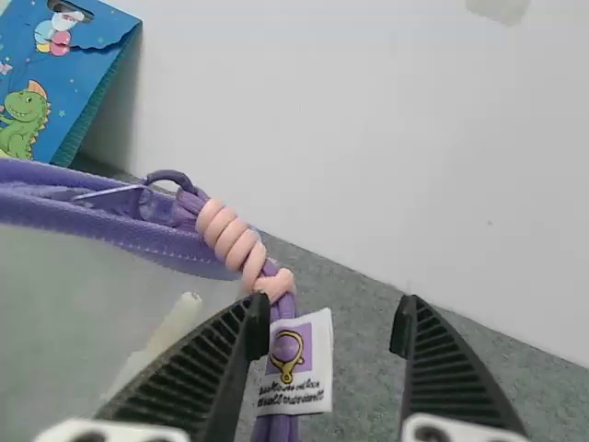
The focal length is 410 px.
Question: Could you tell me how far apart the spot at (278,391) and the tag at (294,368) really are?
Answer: 0.8 cm.

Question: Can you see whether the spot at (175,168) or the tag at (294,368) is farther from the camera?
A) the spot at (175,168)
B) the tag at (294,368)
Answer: A

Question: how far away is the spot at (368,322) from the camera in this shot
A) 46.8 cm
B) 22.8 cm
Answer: A

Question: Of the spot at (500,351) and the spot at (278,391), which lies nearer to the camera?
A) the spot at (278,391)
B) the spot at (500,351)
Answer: A

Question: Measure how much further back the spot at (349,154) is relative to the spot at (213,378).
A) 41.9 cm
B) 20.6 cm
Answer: A

